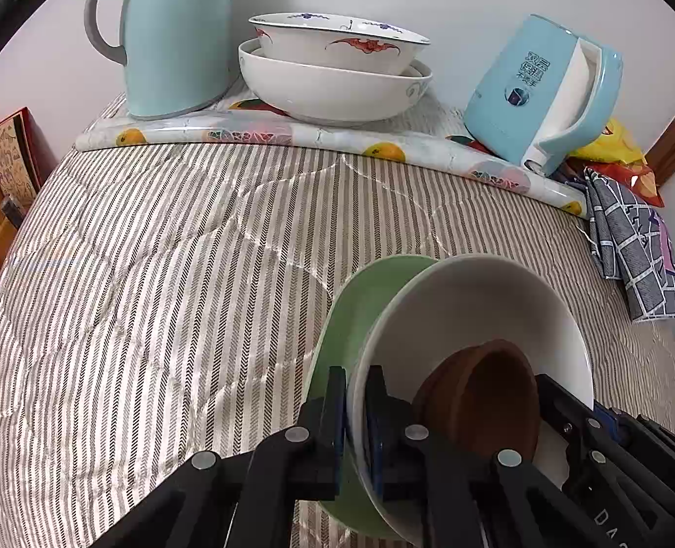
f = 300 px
Can you tell if point 136,105 is more than 6 inches away from the camera? (yes/no) Answer: Yes.
Guess how far point 304,529 is from the lens. Use inches. Answer: I'd estimate 4.5 inches.
the depth at point 376,475 (inches)? Answer: Close to 2.6 inches.
